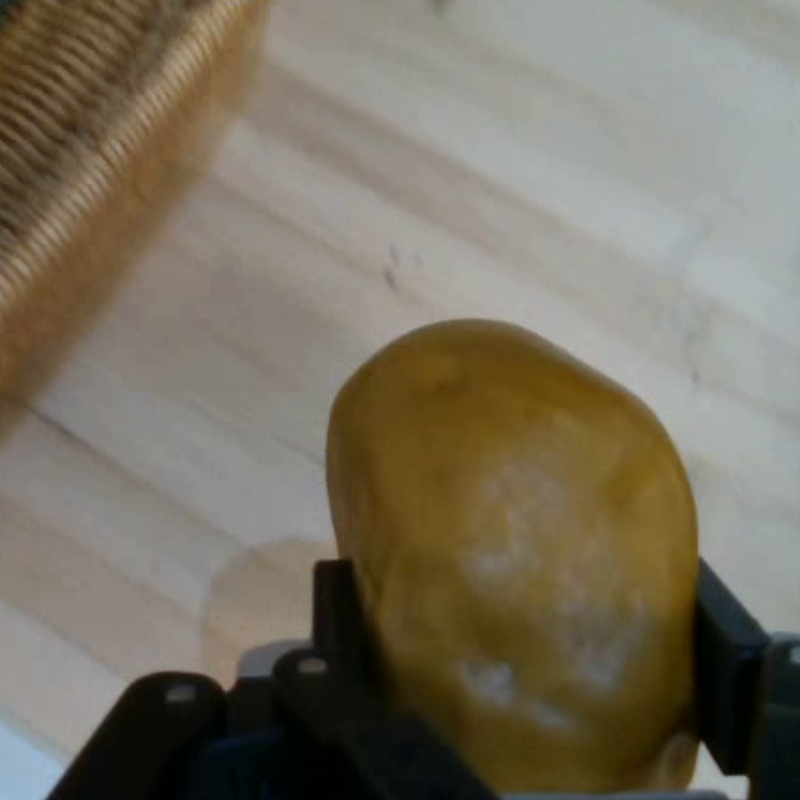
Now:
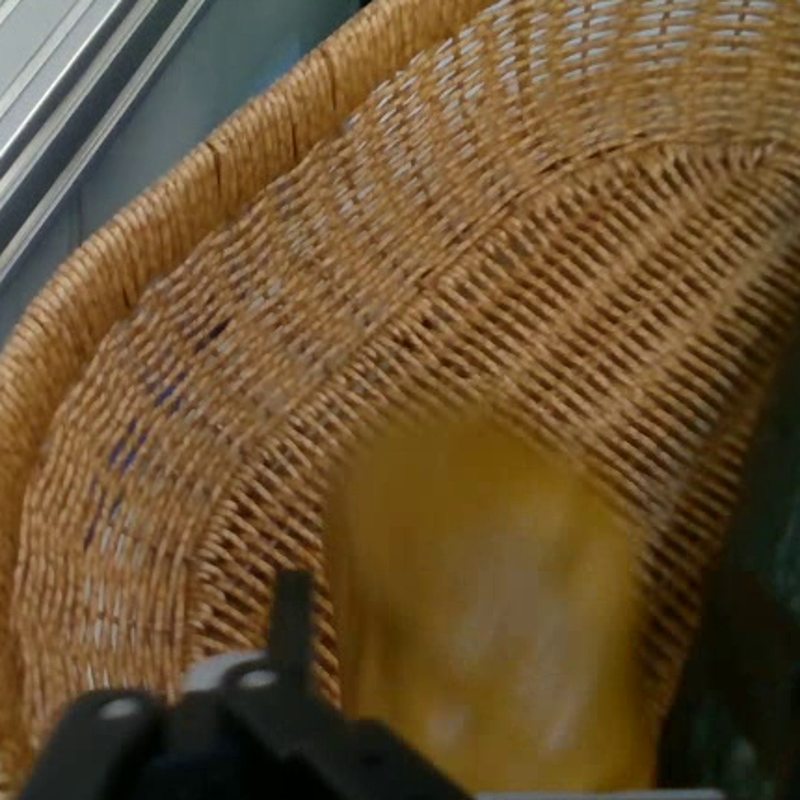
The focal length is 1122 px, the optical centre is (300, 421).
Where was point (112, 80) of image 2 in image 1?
out of view
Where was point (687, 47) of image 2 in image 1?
out of view
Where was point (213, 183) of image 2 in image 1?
out of view
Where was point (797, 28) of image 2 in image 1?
out of view
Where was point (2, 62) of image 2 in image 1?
out of view
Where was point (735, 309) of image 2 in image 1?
out of view
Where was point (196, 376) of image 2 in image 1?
out of view
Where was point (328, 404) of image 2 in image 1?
out of view
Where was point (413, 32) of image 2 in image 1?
out of view
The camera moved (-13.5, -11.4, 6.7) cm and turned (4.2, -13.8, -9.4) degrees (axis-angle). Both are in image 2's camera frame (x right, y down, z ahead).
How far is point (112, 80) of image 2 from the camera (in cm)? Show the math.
In image 1: out of view, so can't triangulate
Depth by eye ≈ 55.0 cm
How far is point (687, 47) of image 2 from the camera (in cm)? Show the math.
In image 1: out of view, so can't triangulate
Depth by eye ≈ 36.2 cm
